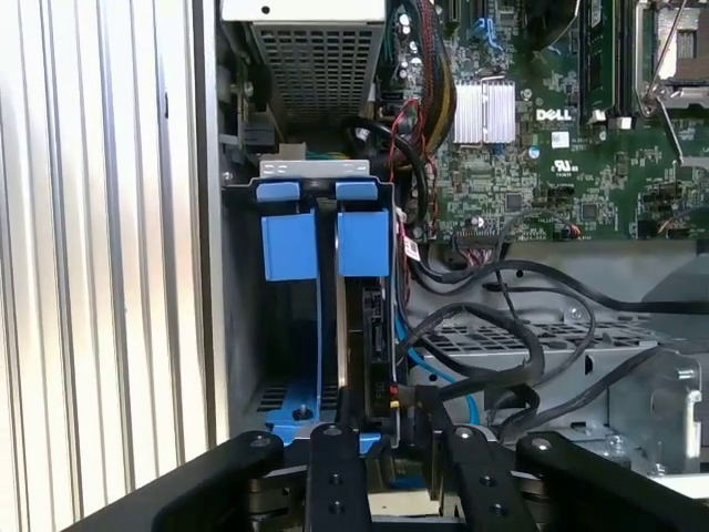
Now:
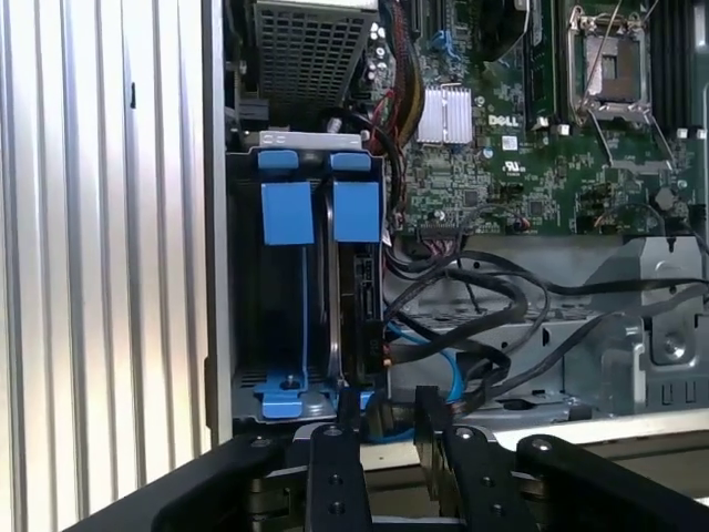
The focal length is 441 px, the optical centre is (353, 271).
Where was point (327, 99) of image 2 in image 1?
[351, 106]
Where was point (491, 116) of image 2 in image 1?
[539, 111]
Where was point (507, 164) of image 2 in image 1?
[557, 164]
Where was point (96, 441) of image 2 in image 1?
[138, 441]
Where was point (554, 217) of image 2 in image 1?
[611, 221]
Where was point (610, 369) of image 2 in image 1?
[660, 412]
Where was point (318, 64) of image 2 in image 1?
[333, 76]
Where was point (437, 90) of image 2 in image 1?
[476, 85]
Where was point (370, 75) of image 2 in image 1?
[402, 74]
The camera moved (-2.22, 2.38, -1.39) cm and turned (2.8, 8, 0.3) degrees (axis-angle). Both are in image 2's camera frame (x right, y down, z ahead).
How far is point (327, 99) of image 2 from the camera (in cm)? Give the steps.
Same point in image 1: (351, 106)
Lens distortion: small
With the camera's turn undone = (351, 106) rotated by (-2.8, -8, -0.3) degrees = (289, 129)
Shift in x = 289 - 327 = -38 px
Pixels from centre = 289 - 353 = -64 px
Depth = (focal length × move right - pixels from centre × move ahead) / shift = (441 × (-2.22) - (-64) × (-1.39)) / (-38) = (-979.02 - 88.96) / (-38) = -1067.98 / (-38) = 28.1 cm
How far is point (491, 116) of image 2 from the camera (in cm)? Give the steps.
Same point in image 1: (539, 111)
Lens distortion: small
With the camera's turn undone = (539, 111) rotated by (-2.8, -8, -0.3) degrees = (467, 141)
Shift in y = 141 - 116 = 25 px
Pixels from centre = 141 - 271 = -130 px
Depth = (focal length × move down - pixels from centre × move ahead) / shift = (441 × 2.38 - (-130) × (-1.39)) / 25 = (1049.58 - 180.7) / 25 = 868.88 / 25 = 34.8 cm
